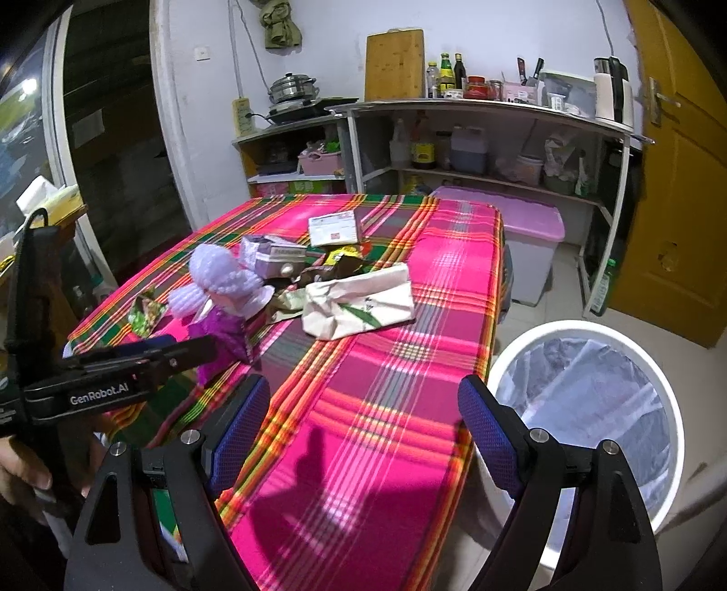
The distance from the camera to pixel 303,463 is 14.7 cm.
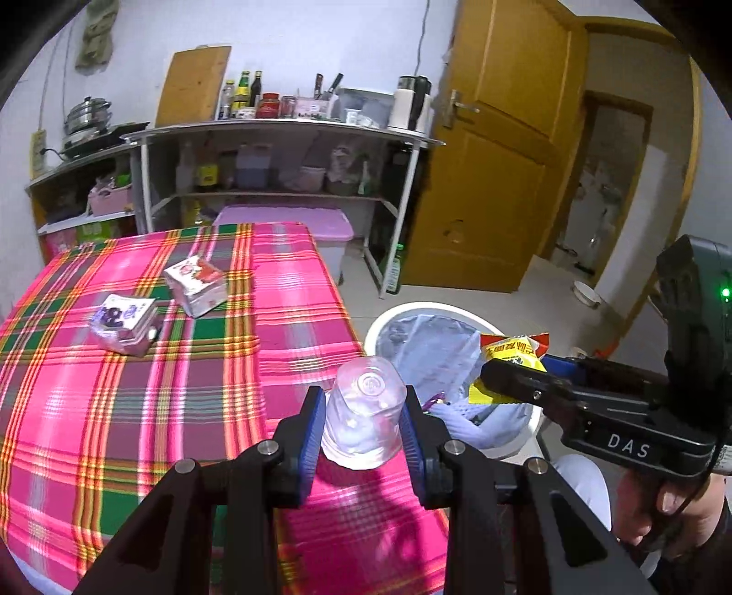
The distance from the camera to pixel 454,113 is 87.7 cm.
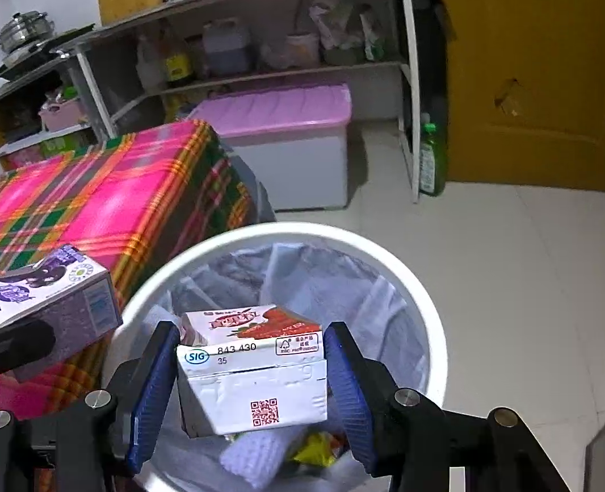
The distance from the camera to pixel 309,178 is 101.8 cm.
